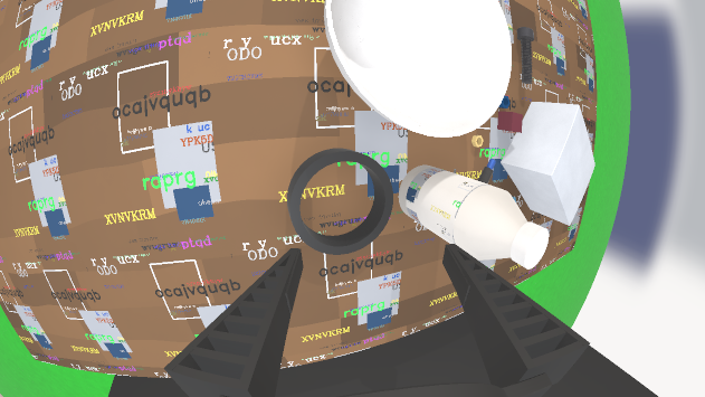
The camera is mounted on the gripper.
What's the distance from my viewpoint to the plug at pixel (487, 171), in cm? Just the number. Answer: 28.5
How far does the bottle at pixel (472, 216) lie from the point of view of this shot, in cm? Just the number. Answer: 16.9
Need to know if the bowl at pixel (422, 58) is further from the camera than the nut at pixel (475, 141). Answer: no
